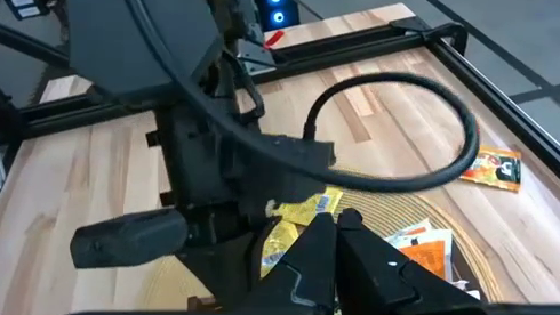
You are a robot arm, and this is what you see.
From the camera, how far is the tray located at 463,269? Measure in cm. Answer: Maybe 30.3 cm.
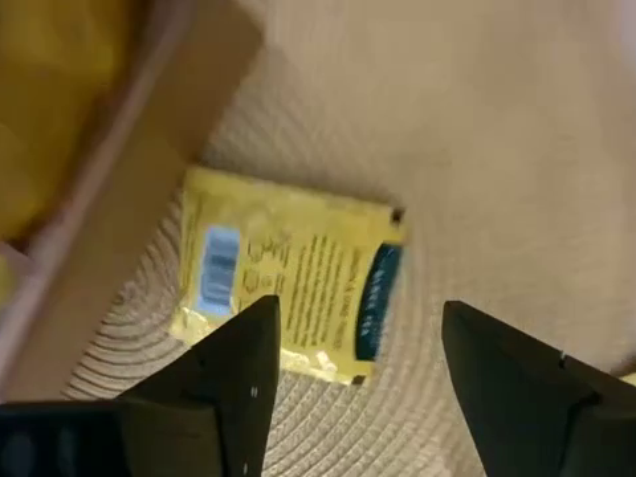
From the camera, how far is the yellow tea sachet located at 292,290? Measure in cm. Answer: Maybe 14.9 cm.
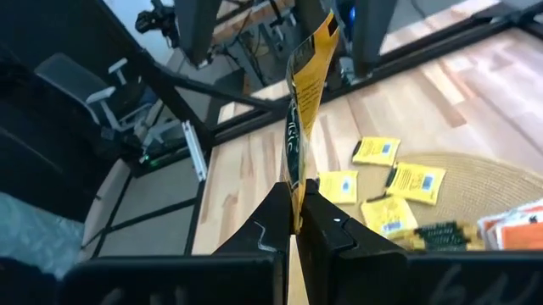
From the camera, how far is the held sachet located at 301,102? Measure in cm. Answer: Maybe 8.6 cm.
